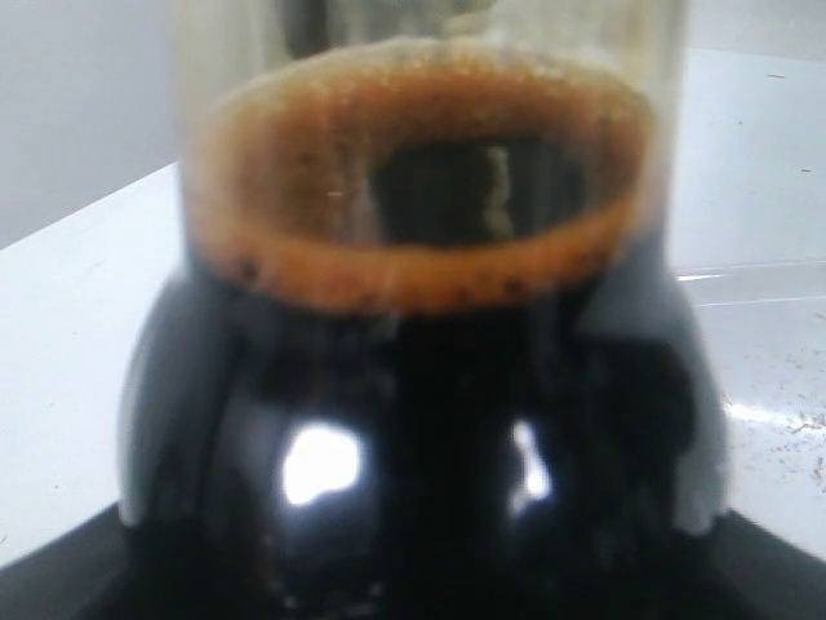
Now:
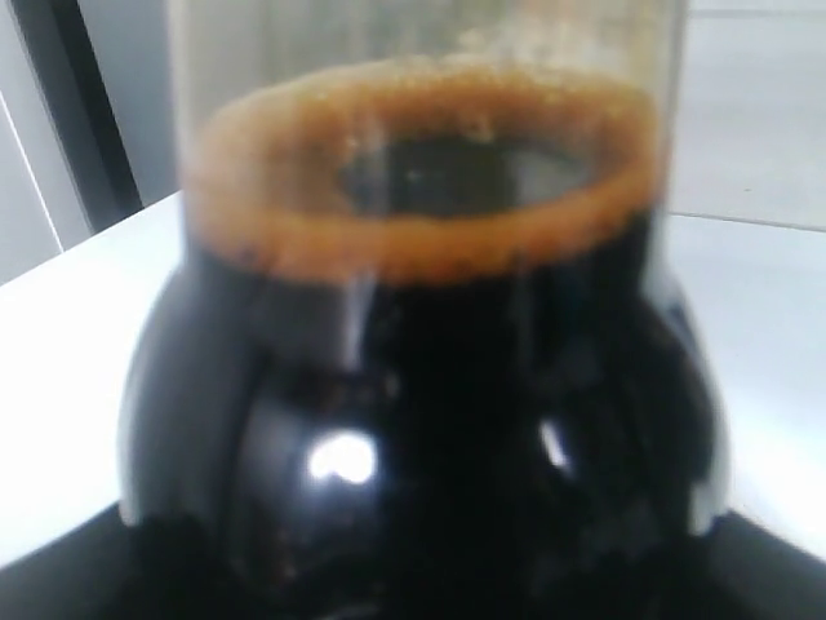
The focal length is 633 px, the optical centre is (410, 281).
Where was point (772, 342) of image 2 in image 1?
out of view
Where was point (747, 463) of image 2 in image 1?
out of view
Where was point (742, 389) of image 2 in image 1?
out of view
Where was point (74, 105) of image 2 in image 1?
out of view
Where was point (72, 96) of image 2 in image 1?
out of view
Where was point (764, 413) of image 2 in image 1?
out of view
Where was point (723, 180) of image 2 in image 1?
out of view
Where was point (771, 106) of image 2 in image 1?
out of view
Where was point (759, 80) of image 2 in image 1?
out of view
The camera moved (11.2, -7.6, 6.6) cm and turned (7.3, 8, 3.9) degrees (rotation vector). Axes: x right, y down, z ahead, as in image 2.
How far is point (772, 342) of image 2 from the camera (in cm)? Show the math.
Match in image 1: out of view, so can't triangulate
Estimated depth ≈ 38.6 cm
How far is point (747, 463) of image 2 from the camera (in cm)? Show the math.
Match in image 1: out of view, so can't triangulate
Estimated depth ≈ 30.6 cm
